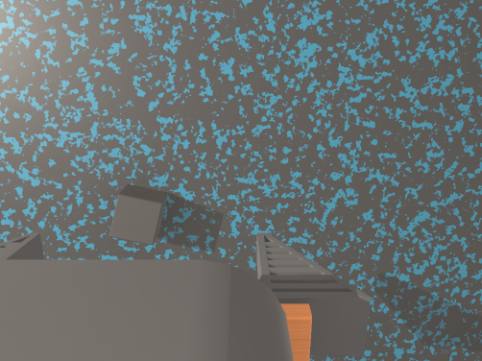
(1) What distance lies between the cube and the tips of the gripper?
Solution: 10.4 cm
(2) Would the gripper have to move left or right to meet the surface at (432,98)?
Solution: right
(3) Gripper pointing at the surface at (322,69) with under 5 cm of offset from its axis?
Solution: no
(4) After a 8 cm push forward along its pointing axis, is the end effector still shy of the surface at (322,69)?
Solution: yes
(5) What is the distance between the camera and the surface at (432,98)?
Solution: 28.4 cm
